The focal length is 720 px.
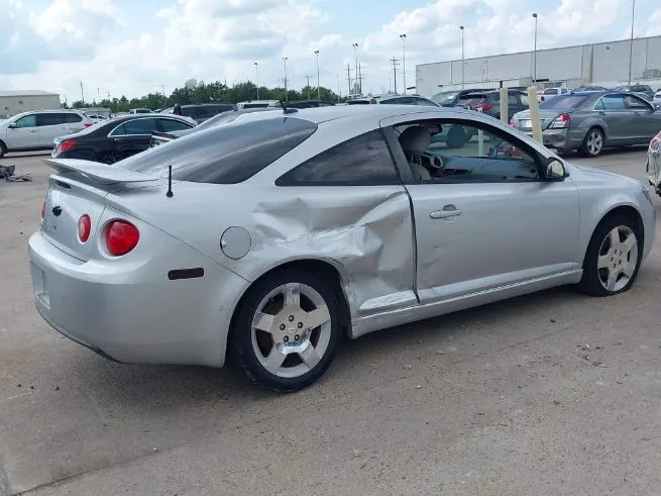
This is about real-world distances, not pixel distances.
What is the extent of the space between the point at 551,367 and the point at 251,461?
6.45ft

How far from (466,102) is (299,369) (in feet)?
70.0

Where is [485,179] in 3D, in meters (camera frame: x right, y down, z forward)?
(1.04, -0.46, 4.84)

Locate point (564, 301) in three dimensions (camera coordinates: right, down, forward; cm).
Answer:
(179, 41, 553)

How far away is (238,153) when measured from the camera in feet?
13.4

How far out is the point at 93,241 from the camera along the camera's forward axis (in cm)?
364

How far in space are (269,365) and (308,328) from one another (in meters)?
0.30

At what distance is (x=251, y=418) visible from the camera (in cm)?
373

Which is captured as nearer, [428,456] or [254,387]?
[428,456]

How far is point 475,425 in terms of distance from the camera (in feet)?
11.8

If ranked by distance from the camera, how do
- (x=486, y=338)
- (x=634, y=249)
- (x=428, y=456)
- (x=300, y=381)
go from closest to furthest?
(x=428, y=456)
(x=300, y=381)
(x=486, y=338)
(x=634, y=249)

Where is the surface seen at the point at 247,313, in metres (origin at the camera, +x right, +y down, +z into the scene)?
(-0.43, 0.34, 3.74)

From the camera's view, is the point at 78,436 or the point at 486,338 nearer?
the point at 78,436

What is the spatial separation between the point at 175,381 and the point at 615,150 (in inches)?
656

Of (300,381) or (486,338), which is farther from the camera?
(486,338)

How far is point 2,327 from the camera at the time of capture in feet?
17.4

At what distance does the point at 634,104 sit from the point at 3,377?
53.2 ft

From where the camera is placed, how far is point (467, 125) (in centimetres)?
494

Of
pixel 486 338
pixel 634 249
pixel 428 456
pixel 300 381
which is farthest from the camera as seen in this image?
pixel 634 249

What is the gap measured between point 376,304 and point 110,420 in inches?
63.9

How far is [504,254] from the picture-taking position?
4.83 meters

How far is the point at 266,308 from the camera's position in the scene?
12.8 feet

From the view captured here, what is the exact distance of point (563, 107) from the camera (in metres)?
16.3
